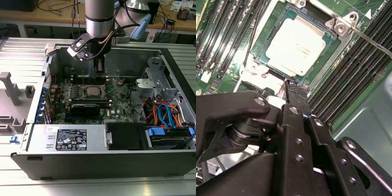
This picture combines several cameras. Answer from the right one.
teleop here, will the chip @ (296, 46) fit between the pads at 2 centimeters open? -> No.
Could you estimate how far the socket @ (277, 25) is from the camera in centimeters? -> Around 19.3 centimeters.
